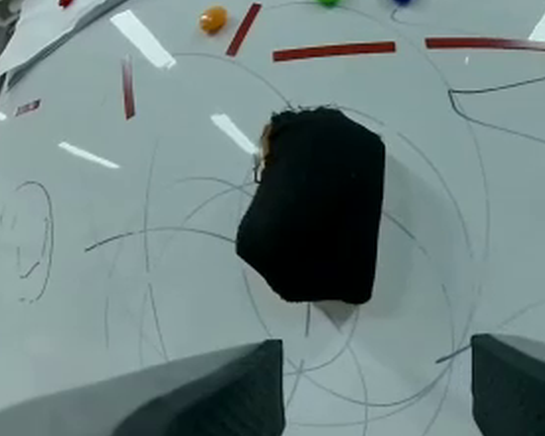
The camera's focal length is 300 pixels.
Operator: Find the distance between the eraser located at (316, 210) and the camera. Answer in inches. Just the number.
Robot: 6.2
Operator: Find the distance between the surface at (198, 105) and the camera. Answer in inches. Just the number.
Robot: 10.4
Operator: Find the distance between the surface at (239, 68) and the camera. Answer in inches. Just the number.
Robot: 10.1
Operator: Find the distance between the surface at (386, 115) and the camera. Answer in inches. Just the number.
Robot: 8.1
Operator: Find the distance between the surface at (155, 312) and the camera. Answer in inches. Just the number.
Robot: 9.8
Operator: Find the distance between the surface at (143, 34) and the camera. Answer in inches. Just the number.
Robot: 12.2
Operator: Estimate the distance between the camera and the surface at (388, 214). Answer in inches. Just the number.
Robot: 7.8
Operator: Estimate the distance between the camera and the surface at (352, 32). Answer in inches. Just the number.
Robot: 8.9
